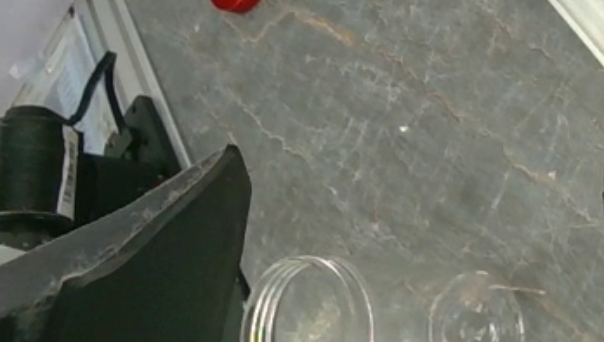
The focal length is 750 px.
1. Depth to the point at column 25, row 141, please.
20.4in
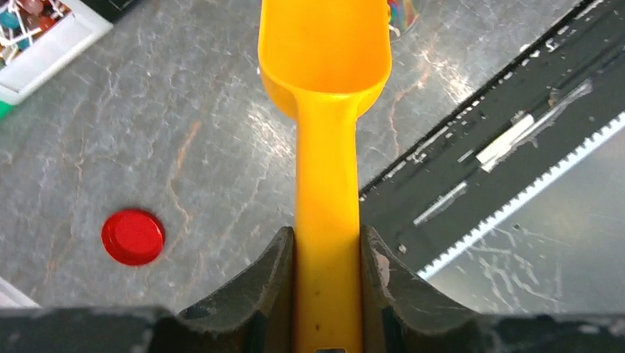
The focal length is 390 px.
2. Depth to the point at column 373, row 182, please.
16.4in
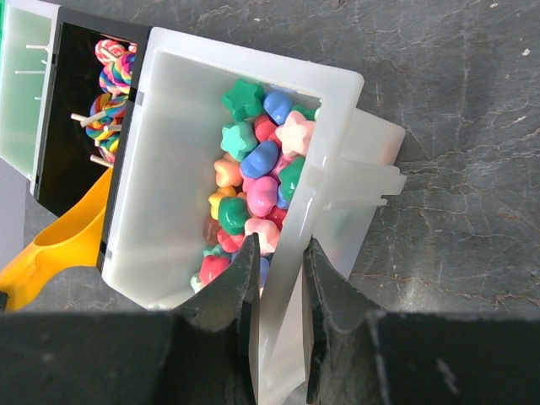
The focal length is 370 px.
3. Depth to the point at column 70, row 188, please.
11.8in
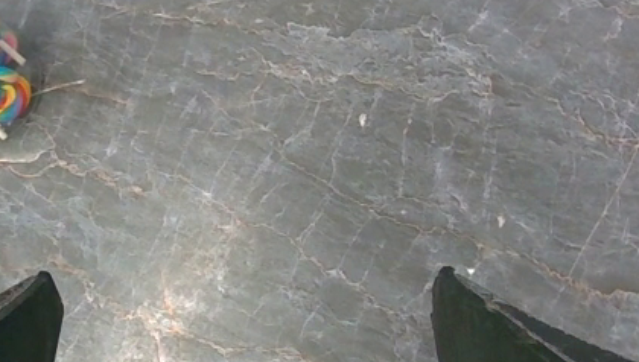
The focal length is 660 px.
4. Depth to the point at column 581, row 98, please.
11.4in
